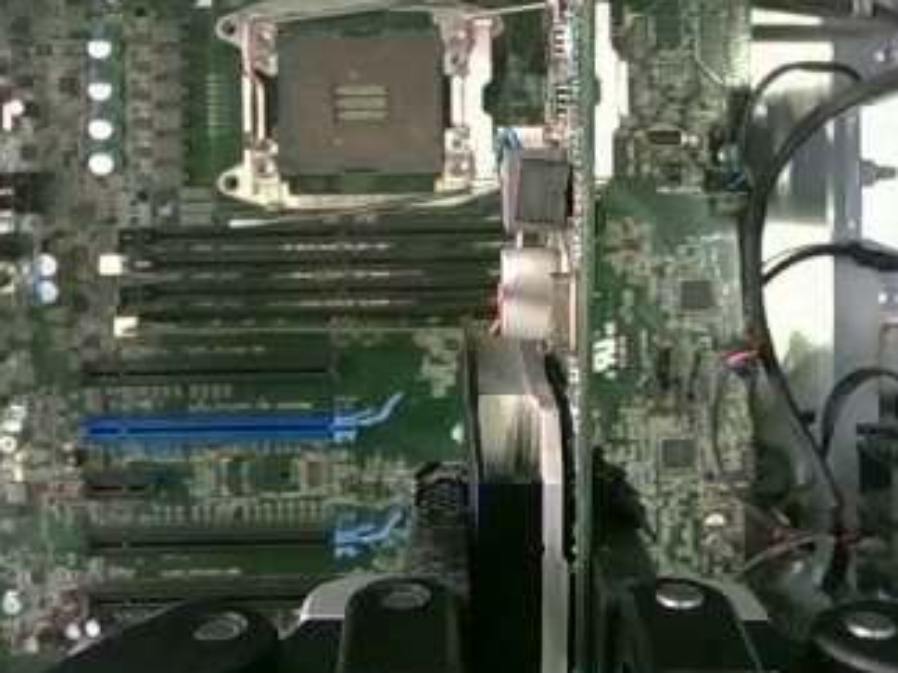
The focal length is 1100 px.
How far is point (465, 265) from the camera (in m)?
0.40
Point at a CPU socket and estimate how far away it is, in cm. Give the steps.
Location: (362, 90)
Endpoints: (243, 102), (482, 102)
Size in pixels = 482 − 243 = 239 px
True size ≈ 8.6 cm
Distance from the camera = focal length × true size / size in pixels = 1100 × 8.6 / 239 = 39.6 cm
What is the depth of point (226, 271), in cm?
39.4
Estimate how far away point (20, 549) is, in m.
0.40
